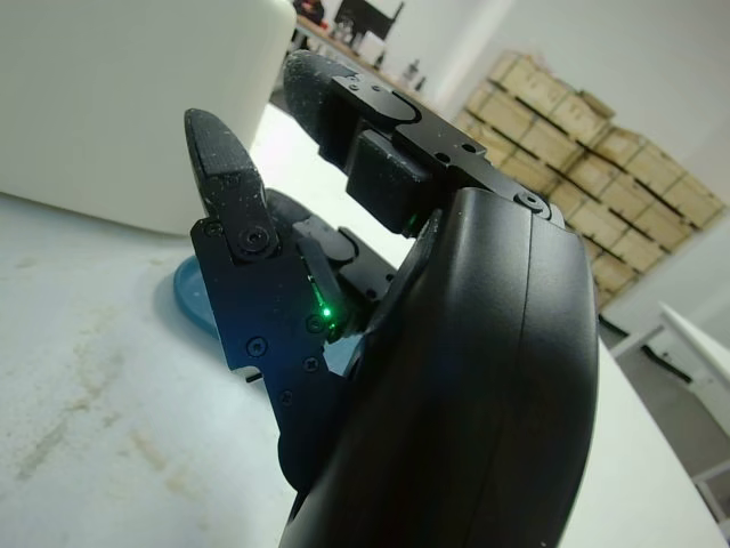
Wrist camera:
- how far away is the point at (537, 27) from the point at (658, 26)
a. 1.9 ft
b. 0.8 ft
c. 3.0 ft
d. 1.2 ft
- c
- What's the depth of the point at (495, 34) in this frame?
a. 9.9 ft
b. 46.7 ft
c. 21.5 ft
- a
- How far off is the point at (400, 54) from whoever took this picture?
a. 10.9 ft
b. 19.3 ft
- a
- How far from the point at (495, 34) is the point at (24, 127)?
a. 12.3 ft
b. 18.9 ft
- a
